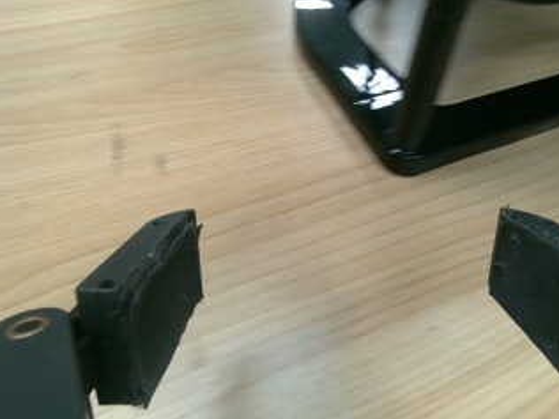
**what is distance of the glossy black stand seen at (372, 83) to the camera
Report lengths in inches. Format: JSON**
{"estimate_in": 8.2}

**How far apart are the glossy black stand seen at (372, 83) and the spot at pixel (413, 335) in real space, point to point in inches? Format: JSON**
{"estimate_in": 5.3}

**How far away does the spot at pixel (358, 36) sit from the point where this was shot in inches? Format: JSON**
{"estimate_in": 9.4}

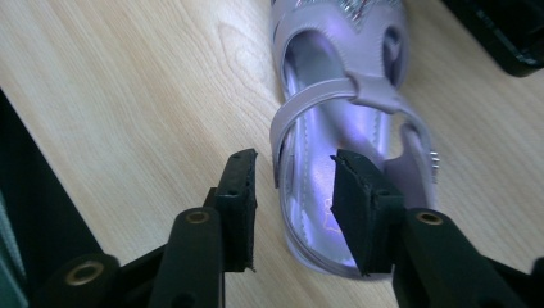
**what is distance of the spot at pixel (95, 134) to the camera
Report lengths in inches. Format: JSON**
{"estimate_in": 6.5}

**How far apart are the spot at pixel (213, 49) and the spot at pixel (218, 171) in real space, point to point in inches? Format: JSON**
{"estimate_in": 2.9}

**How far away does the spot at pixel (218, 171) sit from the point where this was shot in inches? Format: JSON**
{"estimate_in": 6.4}

